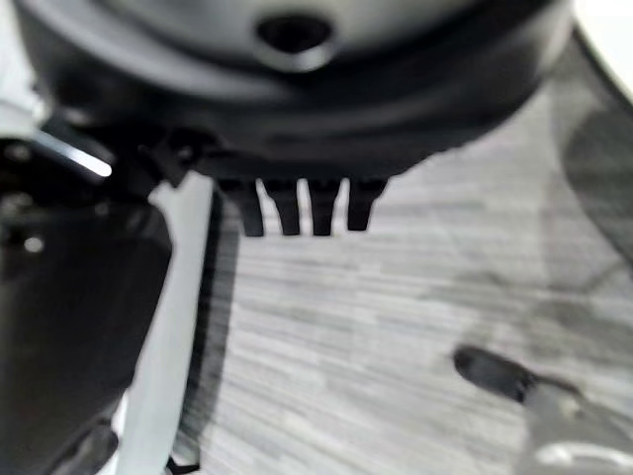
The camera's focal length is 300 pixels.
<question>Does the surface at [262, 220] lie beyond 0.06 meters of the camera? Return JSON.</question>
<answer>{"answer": true}</answer>
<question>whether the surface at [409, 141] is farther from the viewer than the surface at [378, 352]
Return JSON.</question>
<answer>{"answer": false}</answer>
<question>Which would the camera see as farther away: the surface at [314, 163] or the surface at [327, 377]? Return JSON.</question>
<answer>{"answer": "surface at [327, 377]"}</answer>
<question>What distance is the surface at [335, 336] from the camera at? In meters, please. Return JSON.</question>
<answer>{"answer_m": 0.725}</answer>
